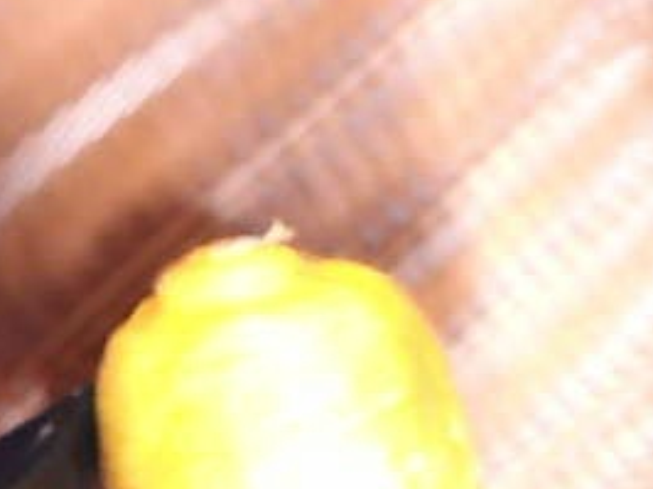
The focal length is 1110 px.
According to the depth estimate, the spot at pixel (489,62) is 6.4 inches from the camera.
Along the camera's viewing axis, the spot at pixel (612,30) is 6.7 inches out.
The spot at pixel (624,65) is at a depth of 6.8 inches.
